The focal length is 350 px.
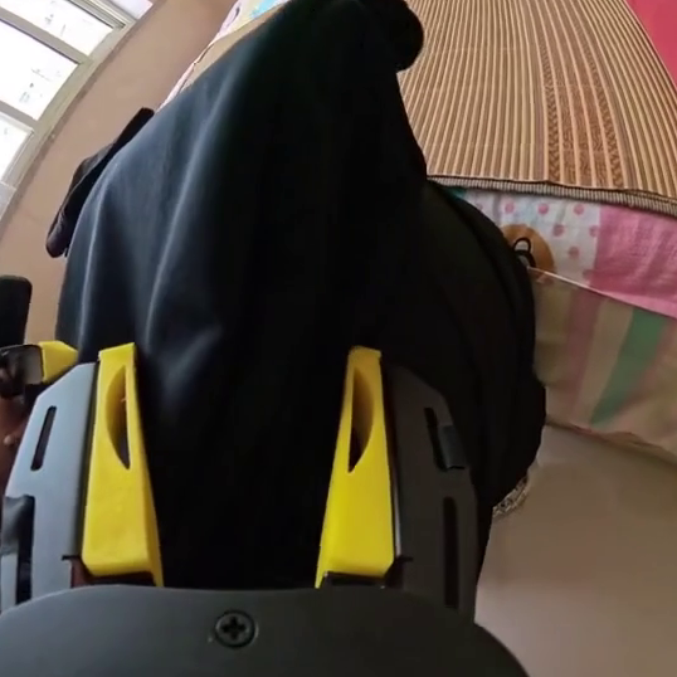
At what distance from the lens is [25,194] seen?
1.053m

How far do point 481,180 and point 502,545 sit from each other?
71.1 centimetres

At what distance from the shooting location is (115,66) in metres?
1.215

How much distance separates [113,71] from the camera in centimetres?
121.8

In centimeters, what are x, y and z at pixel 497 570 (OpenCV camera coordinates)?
(37.9, 47.9, 64.9)

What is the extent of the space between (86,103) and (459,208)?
1840mm

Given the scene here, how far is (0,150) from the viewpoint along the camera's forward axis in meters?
1.016

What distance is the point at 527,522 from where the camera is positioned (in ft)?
2.165

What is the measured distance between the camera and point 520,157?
11.39 inches

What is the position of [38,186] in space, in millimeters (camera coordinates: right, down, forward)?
(-1267, -720, 1088)

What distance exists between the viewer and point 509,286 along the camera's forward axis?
247mm

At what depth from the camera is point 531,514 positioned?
662mm

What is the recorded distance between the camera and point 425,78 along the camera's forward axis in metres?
0.390

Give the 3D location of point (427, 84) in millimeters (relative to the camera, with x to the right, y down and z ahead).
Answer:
(132, -314, 389)
